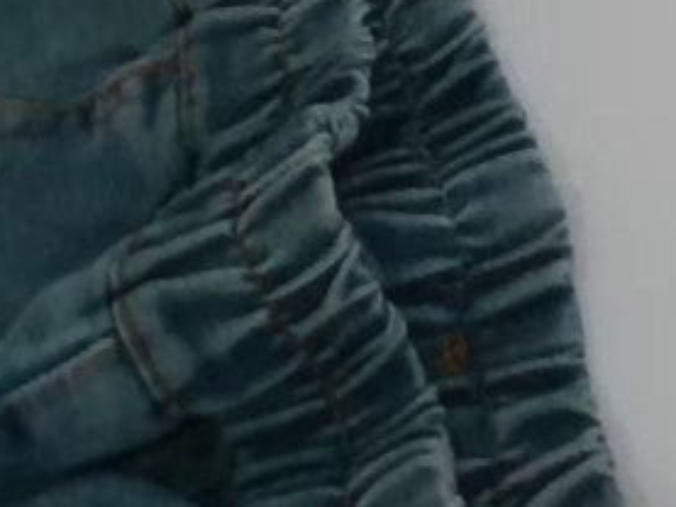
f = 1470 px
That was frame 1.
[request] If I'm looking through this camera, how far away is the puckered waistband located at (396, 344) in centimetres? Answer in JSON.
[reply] {"estimate_cm": 25.0}
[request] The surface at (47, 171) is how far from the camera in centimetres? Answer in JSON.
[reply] {"estimate_cm": 30.8}
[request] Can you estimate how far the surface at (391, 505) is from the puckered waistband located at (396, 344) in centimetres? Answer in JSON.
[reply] {"estimate_cm": 2.8}
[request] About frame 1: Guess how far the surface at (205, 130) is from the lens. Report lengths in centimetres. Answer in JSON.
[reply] {"estimate_cm": 28.8}
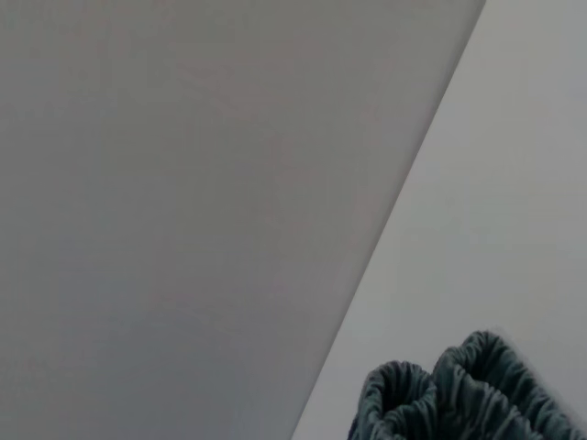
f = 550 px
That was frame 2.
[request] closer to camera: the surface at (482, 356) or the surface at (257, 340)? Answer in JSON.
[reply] {"estimate": "surface at (482, 356)"}
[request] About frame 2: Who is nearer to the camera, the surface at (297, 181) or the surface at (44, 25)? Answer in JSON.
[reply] {"estimate": "surface at (44, 25)"}
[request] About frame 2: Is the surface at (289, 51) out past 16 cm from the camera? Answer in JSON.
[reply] {"estimate": true}
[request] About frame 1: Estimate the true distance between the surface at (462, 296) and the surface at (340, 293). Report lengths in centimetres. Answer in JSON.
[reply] {"estimate_cm": 2.3}
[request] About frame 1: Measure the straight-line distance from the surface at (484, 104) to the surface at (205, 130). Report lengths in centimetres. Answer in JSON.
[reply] {"estimate_cm": 5.5}
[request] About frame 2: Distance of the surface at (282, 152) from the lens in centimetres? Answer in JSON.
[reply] {"estimate_cm": 33.9}
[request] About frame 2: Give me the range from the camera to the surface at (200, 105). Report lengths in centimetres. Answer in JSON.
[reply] {"estimate_cm": 31.1}
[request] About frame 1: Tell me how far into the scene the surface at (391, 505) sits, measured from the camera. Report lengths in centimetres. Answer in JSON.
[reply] {"estimate_cm": 23.6}
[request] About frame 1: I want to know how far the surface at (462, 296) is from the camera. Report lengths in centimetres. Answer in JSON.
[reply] {"estimate_cm": 25.8}
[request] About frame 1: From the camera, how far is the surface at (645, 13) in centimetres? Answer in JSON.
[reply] {"estimate_cm": 27.2}
